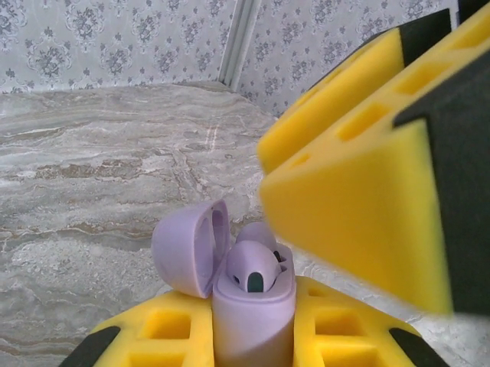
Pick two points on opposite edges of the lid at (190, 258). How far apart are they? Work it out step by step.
Physical size ≈ 2.0 cm
Endpoints: (190, 206), (190, 294)
Size in pixels = 294 − 206 = 88 px
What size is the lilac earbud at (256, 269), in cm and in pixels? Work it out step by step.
Physical size ≈ 1.3 cm
Endpoints: (230, 250), (273, 282)
Size in pixels = √((273 − 230)² + (282 − 250)²) = 54 px
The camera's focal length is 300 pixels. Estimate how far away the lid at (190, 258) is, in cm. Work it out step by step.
Distance = focal length × physical size ÷ size in pixels = 300 × 2.0 ÷ 88 = 6.8 cm
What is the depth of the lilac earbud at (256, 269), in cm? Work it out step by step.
Distance = focal length × physical size ÷ size in pixels = 300 × 1.3 ÷ 54 = 7.2 cm
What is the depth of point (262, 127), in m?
0.616
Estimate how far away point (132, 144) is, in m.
0.432
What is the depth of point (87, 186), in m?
0.343
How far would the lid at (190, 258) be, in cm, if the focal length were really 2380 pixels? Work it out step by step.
Distance = focal length × physical size ÷ size in pixels = 2380 × 2.0 ÷ 88 = 54.1 cm
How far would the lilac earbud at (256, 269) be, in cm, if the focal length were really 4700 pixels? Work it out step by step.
Distance = focal length × physical size ÷ size in pixels = 4700 × 1.3 ÷ 54 = 113.1 cm
